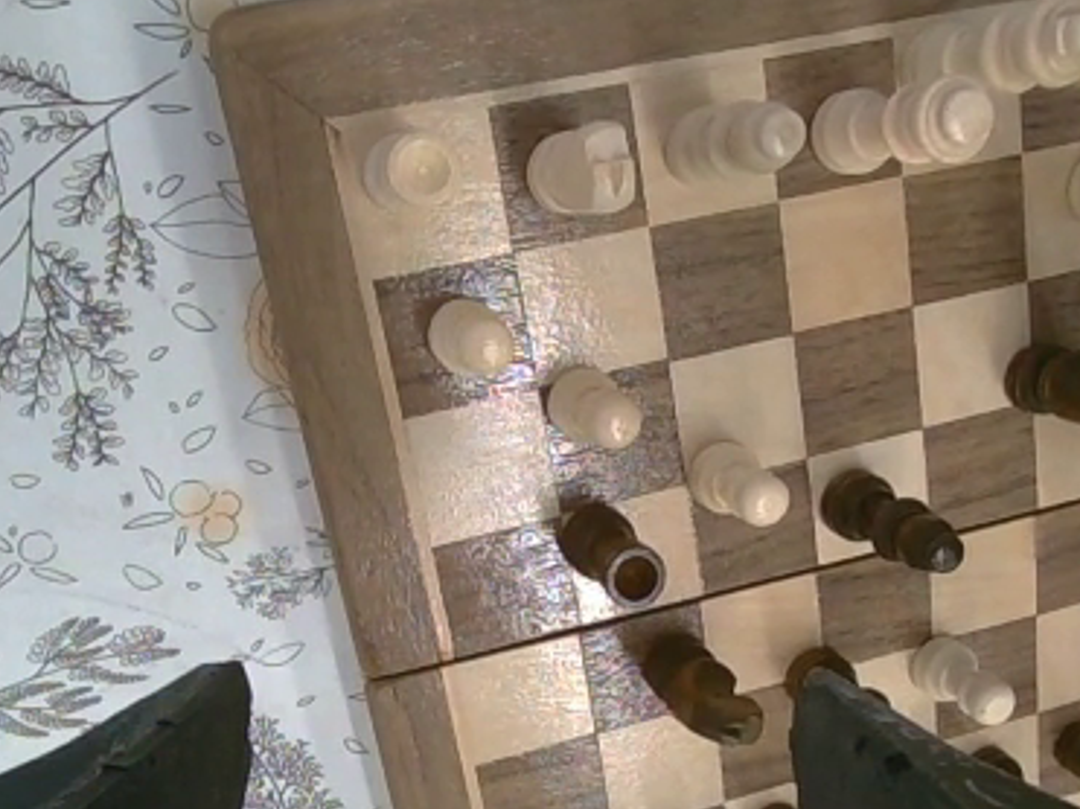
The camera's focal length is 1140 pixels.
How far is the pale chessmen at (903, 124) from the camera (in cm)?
22.2
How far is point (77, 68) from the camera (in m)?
0.237
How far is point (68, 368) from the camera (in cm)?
25.4
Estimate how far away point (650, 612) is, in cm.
27.4
